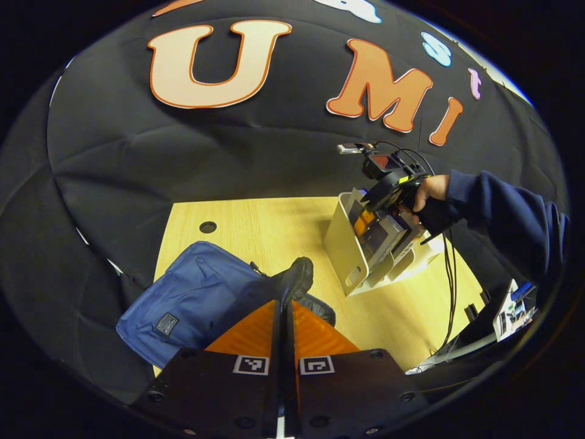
### How far does the camera sit from the wooden table located at (253, 225)? [mm] Roughly is fine. Write numbers in words.
Six hundred twenty-two millimetres.

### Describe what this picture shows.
A gripper holds part of a blue bag on a light wooden table while a person's hand operates another device over a pale box, with large letters on the dark wall behind.

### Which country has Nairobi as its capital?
Kenya

### Camera-to-point located at (345, 244) range? [mm] Roughly is fine. Write numbers in words.
Four hundred eighty-nine millimetres.

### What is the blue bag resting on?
The blue bag is on the light wooden table.

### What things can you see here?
A table, blue bag, pale box, grippers, wall letters

